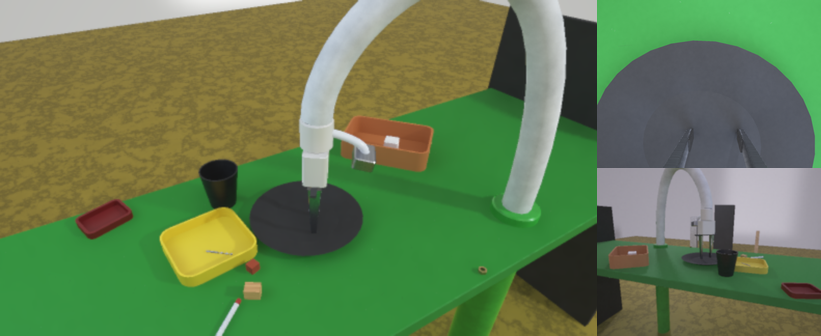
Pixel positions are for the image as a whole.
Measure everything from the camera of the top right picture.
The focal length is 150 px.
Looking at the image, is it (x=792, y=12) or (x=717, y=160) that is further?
(x=717, y=160)

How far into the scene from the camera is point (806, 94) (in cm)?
15.4

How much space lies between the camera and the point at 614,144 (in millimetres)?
159

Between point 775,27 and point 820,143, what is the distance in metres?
0.133

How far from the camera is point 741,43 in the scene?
0.484 feet

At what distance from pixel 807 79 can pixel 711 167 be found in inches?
5.50

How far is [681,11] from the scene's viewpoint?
0.144 m

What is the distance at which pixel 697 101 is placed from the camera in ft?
0.511

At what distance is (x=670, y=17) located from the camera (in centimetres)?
14.5

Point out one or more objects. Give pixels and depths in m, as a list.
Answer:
- plate [705,104]: 0.156 m

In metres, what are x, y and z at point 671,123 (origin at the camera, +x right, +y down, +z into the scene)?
(-0.041, 0.043, 0.162)

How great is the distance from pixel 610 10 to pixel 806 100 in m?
0.215

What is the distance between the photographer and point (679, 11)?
0.473 ft

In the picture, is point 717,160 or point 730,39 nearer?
point 730,39

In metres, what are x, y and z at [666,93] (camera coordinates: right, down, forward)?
(-0.043, 0.009, 0.153)

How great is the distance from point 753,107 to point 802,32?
0.279ft

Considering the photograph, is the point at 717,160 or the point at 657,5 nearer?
the point at 657,5

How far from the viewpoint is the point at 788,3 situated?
13.9 cm
